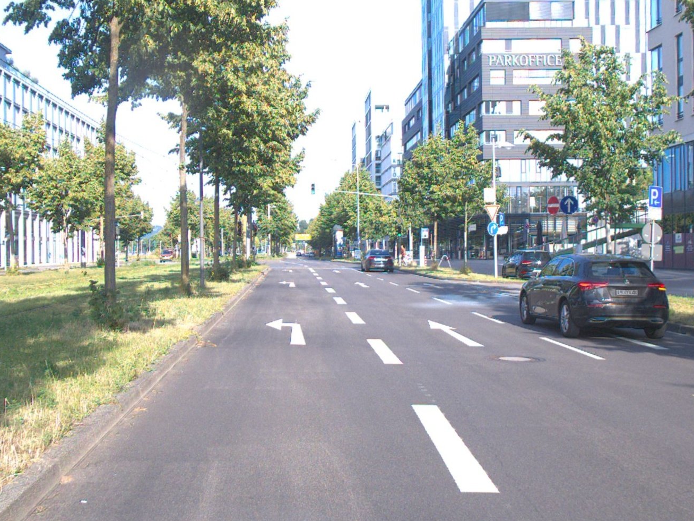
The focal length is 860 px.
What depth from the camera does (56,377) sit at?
8491 mm

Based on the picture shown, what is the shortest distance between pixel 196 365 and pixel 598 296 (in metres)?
7.02

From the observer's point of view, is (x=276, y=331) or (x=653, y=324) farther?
(x=276, y=331)

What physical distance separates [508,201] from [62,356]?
36.4 meters

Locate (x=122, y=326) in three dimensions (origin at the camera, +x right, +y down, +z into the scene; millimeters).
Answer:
(-3608, 1013, 13640)

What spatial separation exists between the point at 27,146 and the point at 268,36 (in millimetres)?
31871

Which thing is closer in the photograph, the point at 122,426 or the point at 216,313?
the point at 122,426

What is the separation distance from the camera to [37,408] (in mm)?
6946

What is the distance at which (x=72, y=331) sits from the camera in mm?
13925

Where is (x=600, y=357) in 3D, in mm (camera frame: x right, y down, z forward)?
(3645, 1322, 12522)

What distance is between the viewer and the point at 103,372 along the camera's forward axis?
903 centimetres

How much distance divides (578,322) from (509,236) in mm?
26246

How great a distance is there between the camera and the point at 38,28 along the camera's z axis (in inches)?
551

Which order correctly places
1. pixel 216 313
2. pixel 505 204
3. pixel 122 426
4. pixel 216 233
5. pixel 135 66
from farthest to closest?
1. pixel 505 204
2. pixel 216 233
3. pixel 216 313
4. pixel 135 66
5. pixel 122 426

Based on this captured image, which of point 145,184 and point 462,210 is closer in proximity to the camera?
point 462,210

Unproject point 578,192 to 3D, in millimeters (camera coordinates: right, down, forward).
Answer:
(6473, -1818, 24330)

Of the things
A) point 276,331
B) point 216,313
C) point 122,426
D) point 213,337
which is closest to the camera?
point 122,426

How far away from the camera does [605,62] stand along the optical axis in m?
24.7

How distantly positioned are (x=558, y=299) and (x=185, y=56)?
7857 millimetres

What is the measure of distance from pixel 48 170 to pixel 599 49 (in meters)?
36.5

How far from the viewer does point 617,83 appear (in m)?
23.8

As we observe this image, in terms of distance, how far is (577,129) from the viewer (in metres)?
23.5

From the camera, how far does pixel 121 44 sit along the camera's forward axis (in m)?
13.8
